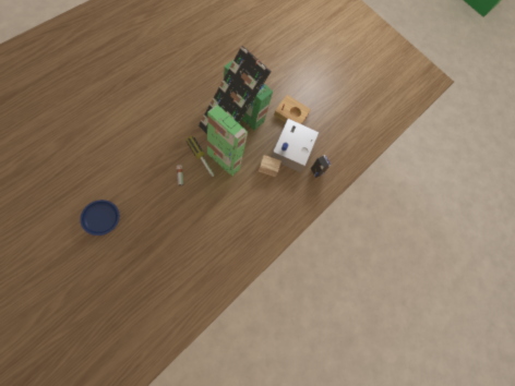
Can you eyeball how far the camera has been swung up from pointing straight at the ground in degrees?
20°
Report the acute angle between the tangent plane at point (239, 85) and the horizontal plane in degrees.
57°
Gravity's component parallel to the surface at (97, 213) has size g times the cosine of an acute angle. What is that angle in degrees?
88°
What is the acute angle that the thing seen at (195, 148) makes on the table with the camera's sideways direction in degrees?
58°
